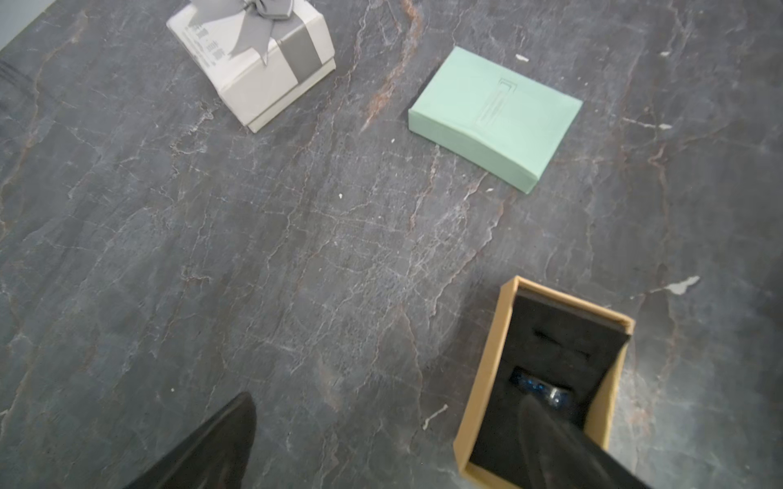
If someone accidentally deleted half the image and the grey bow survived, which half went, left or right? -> right
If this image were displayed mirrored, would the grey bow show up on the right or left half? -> right
